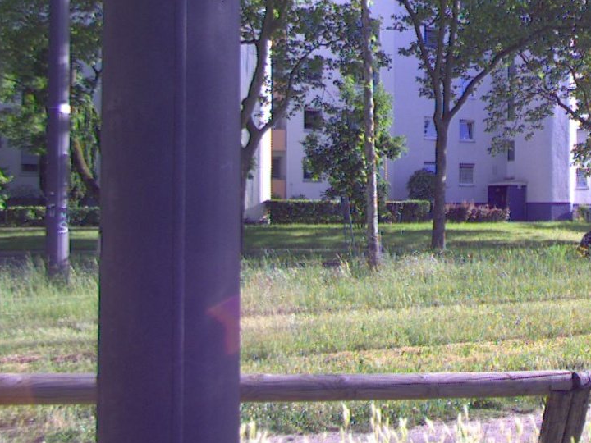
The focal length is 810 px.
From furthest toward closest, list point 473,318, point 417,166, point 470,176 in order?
point 470,176, point 417,166, point 473,318

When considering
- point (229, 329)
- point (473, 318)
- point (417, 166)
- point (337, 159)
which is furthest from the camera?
point (417, 166)

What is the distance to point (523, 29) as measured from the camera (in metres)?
29.0

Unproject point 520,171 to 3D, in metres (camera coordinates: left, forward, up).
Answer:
(-14.49, 50.87, 3.11)

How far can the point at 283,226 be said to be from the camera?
3431cm

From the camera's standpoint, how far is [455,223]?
1473 inches

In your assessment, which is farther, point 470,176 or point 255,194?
point 470,176

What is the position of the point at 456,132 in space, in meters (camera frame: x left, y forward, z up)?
(-10.39, 51.76, 5.54)

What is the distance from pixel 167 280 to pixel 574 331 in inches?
225

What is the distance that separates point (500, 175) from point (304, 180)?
45.7 feet

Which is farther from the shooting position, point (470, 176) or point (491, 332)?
point (470, 176)

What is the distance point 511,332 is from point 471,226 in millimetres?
28695

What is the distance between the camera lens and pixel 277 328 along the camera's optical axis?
839 cm

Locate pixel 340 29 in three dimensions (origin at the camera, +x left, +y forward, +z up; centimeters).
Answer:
(-140, 2517, 570)

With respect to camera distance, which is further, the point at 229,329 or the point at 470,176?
the point at 470,176

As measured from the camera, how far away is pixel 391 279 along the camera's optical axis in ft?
40.1

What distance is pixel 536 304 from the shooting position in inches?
374

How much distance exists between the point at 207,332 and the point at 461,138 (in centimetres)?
4543

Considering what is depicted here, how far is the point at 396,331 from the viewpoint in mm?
8401

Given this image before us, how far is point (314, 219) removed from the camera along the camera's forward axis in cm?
3833

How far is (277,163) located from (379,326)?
39.6 m

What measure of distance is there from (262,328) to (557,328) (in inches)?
126

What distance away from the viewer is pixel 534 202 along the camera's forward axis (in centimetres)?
4964
